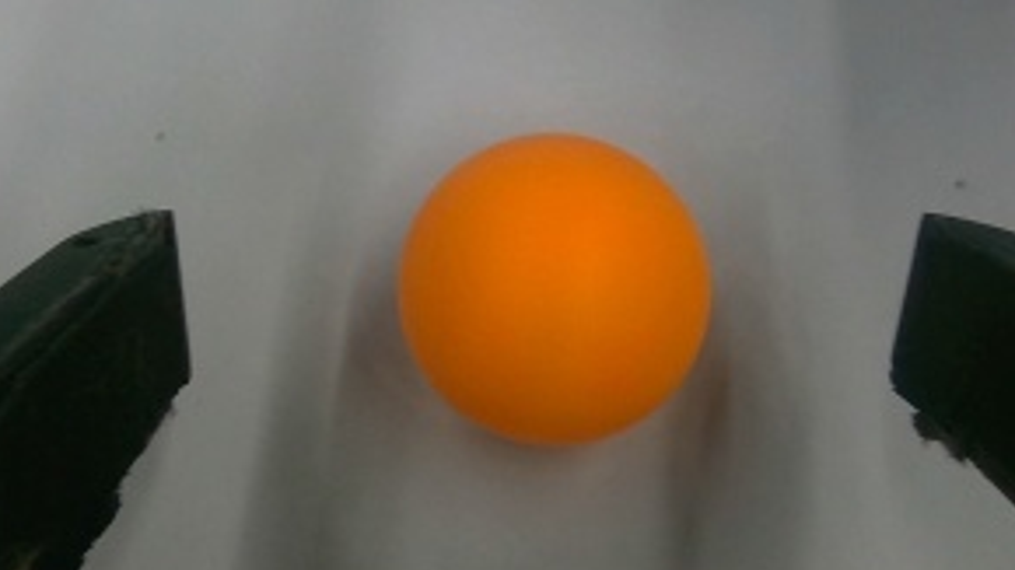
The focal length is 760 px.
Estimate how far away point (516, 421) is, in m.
0.09
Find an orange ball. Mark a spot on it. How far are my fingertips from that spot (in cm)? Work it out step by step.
Where the fingertips would meet: at (541, 236), depth ≈ 11.2 cm
Orange ball: at (551, 257), depth ≈ 8.1 cm
Ahead = object depth - fingertip depth = 8.1 - 11.2 = -3.1 cm
Right of the fingertips ≈ -0.2 cm
Down from the fingertips ≈ 0.0 cm
Straight-line distance = sqrt(ahead^2 + right^2 + down^2) = sqrt((-3.1)^2 + (-0.2)^2 + 0.0^2) = 3.1 cm
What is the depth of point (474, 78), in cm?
13.3
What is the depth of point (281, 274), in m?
0.12
